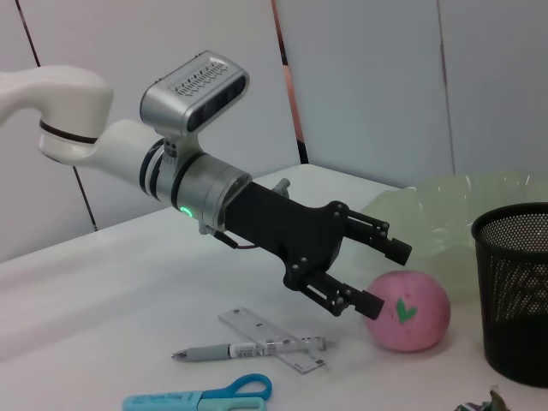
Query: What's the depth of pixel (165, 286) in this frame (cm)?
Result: Measured from the camera, pixel (165, 286) is 62.4 cm away.
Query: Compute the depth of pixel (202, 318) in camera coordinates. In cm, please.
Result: In this image, the depth of pixel (202, 318) is roughly 53.5 cm.
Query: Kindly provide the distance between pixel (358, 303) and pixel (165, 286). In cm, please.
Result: The estimated distance from pixel (165, 286) to pixel (358, 303) is 30.5 cm.
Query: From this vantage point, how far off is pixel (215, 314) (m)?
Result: From where the picture was taken, pixel (215, 314) is about 0.535 m away.
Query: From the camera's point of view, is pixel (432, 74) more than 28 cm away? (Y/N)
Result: Y.
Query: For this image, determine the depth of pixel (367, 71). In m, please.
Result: Pixel (367, 71) is at a depth of 0.774 m.
